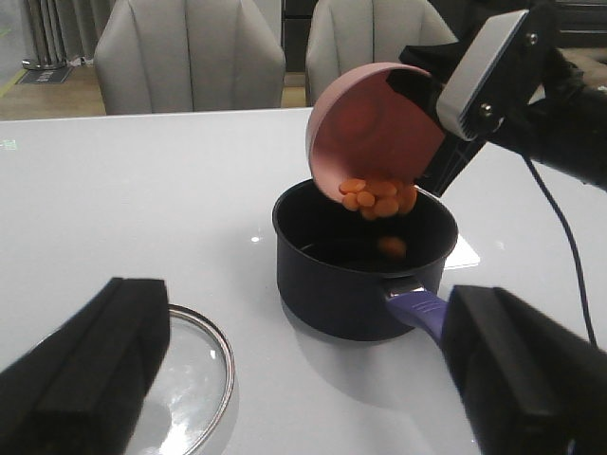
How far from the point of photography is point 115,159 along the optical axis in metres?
0.70

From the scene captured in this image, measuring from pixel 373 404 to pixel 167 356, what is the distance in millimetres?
174

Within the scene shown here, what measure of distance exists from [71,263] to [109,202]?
124 millimetres

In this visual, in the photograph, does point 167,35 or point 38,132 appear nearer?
point 38,132

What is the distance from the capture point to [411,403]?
366 millimetres

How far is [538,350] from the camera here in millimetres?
82

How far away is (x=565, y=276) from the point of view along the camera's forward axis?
50.2cm

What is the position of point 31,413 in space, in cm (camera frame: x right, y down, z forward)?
(-3.8, 2.9, 6.5)

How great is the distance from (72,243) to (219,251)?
166 mm

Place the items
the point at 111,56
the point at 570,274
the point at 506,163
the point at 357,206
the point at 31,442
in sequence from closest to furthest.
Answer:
the point at 31,442
the point at 357,206
the point at 570,274
the point at 506,163
the point at 111,56

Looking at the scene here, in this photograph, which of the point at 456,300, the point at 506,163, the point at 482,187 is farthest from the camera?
the point at 506,163

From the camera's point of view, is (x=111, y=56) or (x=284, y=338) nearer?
(x=284, y=338)

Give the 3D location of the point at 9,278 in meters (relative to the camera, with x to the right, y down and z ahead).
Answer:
(-0.297, 0.072, 0.471)

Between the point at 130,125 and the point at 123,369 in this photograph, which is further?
the point at 130,125

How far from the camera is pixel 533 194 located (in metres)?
0.66

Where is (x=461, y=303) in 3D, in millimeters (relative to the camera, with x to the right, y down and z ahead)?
(33, 21, 99)

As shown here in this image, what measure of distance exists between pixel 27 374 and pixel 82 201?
1.912 ft

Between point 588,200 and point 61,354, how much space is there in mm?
718

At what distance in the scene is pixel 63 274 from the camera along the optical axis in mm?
480

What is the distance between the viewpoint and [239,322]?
1.416ft

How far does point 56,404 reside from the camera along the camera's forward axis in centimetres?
6.6

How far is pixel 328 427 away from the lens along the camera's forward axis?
346 millimetres

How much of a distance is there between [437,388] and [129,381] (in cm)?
34.8
